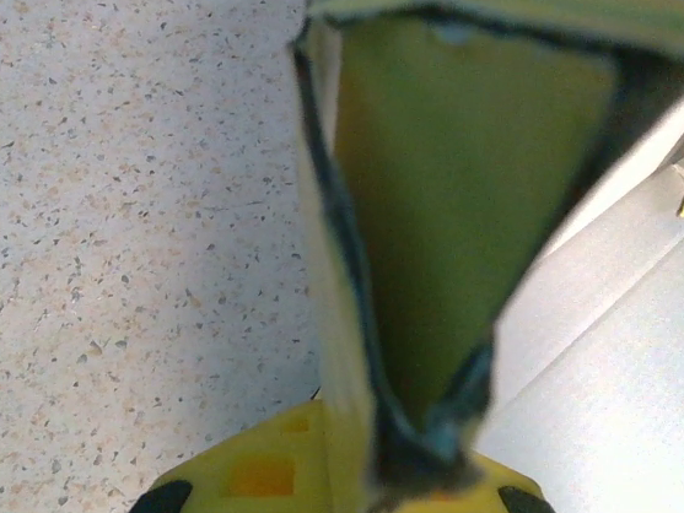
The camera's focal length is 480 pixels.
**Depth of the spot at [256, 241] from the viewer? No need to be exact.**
0.20 metres

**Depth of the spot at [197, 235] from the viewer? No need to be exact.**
0.20 metres

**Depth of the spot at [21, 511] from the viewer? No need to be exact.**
0.16 metres

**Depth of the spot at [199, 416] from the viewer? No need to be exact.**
0.18 metres

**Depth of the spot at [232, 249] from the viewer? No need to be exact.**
0.20 metres

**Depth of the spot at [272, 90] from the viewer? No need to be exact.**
0.23 metres

